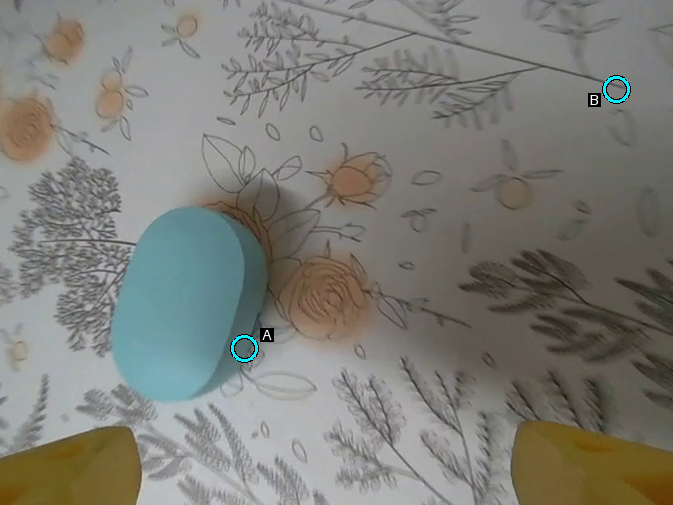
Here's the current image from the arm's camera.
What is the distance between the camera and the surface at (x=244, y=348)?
About 0.154 meters.
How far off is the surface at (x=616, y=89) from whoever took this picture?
About 0.144 meters.
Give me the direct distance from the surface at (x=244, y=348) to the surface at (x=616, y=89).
About 0.132 meters.
